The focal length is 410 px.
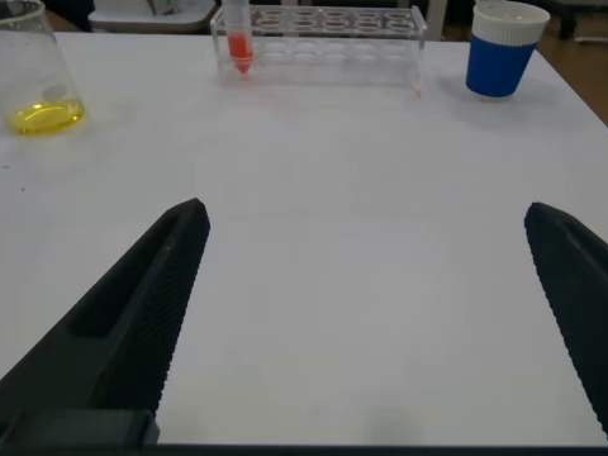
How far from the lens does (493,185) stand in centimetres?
35.6

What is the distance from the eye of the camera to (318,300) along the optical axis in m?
0.274

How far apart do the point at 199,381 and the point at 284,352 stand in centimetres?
5.0

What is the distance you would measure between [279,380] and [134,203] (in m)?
0.205

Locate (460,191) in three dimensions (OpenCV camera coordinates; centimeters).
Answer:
(13.7, -3.2, 35.0)

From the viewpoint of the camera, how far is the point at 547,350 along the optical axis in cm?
23.9

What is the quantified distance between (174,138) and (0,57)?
154mm

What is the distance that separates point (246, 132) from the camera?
43.2cm

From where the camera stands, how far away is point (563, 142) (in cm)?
40.1

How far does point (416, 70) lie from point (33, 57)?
0.388 meters

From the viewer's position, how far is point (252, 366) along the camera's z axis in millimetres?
242

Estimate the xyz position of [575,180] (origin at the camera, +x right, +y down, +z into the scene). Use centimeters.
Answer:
(24.9, -4.3, 35.6)

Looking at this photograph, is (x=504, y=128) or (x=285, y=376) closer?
(x=285, y=376)

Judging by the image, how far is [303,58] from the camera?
1.612 feet

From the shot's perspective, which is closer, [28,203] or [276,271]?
[276,271]

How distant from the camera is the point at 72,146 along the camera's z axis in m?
0.422

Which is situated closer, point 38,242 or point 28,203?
point 38,242

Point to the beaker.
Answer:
(22,63)
